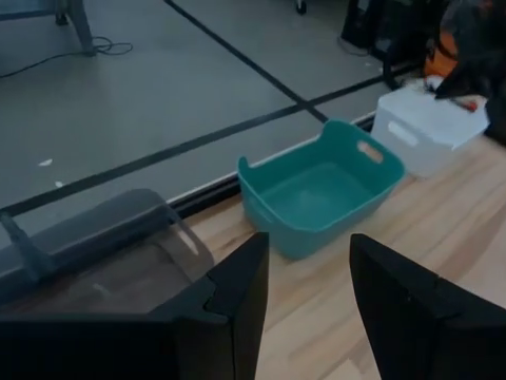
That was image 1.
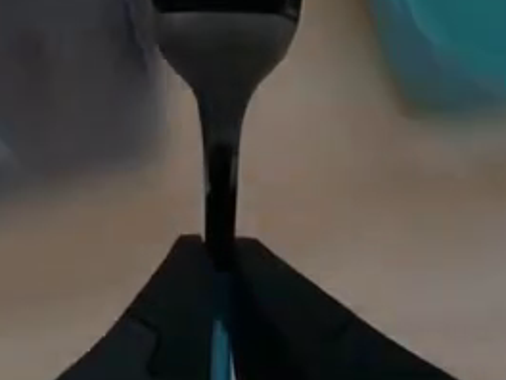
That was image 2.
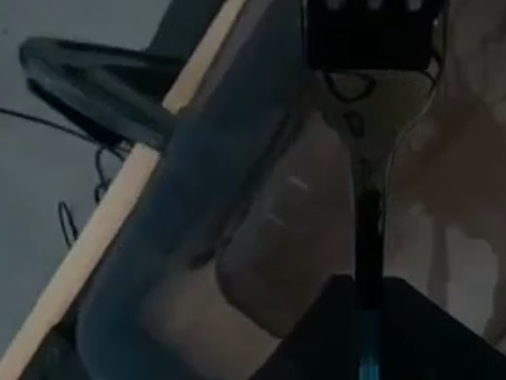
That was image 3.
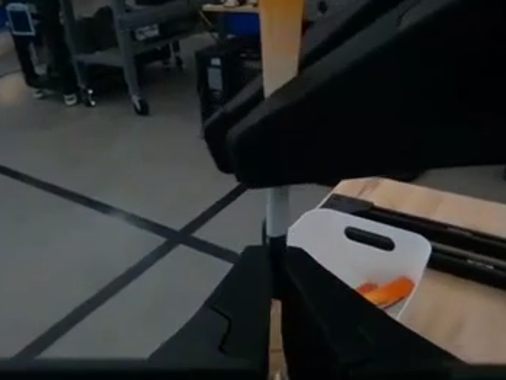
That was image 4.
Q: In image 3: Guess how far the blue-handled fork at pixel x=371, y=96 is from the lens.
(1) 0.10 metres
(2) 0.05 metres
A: 1
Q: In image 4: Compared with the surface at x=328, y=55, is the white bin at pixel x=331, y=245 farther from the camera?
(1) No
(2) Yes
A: 2
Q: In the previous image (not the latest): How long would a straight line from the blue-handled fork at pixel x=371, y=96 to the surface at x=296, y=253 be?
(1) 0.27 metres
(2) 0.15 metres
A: 2
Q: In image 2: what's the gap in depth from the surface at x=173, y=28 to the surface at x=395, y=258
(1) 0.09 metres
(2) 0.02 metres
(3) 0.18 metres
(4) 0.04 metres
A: 3
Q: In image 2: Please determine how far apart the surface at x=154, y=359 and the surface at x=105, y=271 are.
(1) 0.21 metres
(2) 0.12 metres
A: 1
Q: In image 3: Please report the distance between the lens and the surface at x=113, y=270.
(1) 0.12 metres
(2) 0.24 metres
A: 2
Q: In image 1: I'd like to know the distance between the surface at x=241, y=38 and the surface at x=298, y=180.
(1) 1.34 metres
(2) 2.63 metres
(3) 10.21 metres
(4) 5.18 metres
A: 2
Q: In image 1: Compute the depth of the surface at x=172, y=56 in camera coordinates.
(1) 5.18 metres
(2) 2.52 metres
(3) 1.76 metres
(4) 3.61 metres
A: 2
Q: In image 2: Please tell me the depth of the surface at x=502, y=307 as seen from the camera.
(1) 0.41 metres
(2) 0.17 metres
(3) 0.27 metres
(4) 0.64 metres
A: 3
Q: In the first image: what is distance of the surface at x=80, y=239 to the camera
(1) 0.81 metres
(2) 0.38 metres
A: 2
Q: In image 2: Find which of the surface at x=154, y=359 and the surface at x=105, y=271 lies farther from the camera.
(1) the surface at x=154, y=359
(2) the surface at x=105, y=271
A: 2
